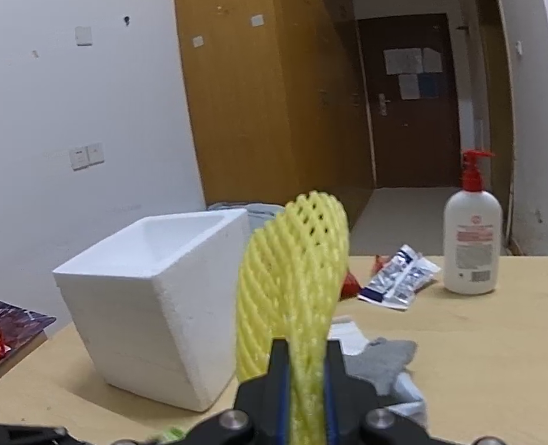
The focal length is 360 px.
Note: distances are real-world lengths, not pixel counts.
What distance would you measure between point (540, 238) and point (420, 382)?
1701 mm

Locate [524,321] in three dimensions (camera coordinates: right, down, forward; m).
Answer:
(0.311, 0.118, 0.357)

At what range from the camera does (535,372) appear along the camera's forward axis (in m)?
0.275

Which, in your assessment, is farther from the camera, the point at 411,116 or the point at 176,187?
the point at 411,116

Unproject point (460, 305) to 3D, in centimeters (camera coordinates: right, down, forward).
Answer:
(24.8, 10.8, 42.5)

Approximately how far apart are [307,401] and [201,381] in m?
0.255

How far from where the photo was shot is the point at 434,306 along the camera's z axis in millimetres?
441

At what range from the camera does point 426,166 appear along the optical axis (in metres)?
3.861

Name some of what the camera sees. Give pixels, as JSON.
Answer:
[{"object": "yellow foam net sleeve", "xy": [293, 279]}]

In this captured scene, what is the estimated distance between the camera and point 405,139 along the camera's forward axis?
3872 millimetres

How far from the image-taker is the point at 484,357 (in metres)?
0.323

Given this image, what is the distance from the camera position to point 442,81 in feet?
11.475

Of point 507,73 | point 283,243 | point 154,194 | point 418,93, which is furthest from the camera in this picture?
point 418,93

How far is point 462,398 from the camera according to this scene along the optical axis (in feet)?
0.910

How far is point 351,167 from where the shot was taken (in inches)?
117.07

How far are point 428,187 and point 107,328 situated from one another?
4.131 m

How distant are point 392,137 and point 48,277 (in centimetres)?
373.7
